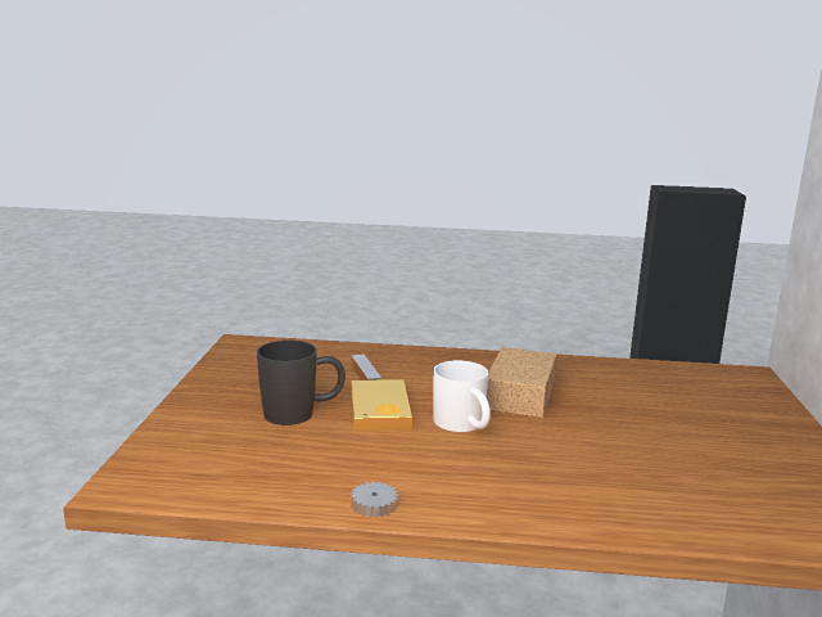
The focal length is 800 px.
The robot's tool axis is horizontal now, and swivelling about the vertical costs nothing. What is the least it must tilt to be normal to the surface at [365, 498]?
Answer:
approx. 89°
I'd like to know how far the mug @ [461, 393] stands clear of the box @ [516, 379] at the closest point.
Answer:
approx. 1.6 cm
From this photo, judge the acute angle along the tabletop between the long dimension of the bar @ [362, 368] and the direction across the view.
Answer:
approx. 71°
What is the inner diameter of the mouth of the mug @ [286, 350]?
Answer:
approx. 7.2 cm
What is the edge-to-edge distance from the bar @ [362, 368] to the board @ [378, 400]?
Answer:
approx. 0.6 cm
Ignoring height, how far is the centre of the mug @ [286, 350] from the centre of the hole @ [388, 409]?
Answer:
approx. 13.5 cm
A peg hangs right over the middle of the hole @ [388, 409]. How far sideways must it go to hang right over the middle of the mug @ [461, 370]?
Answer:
approx. 9.4 cm
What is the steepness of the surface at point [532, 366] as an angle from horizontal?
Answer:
approx. 0°
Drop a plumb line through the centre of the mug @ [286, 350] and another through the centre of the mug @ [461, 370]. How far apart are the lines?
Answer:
approx. 22.8 cm
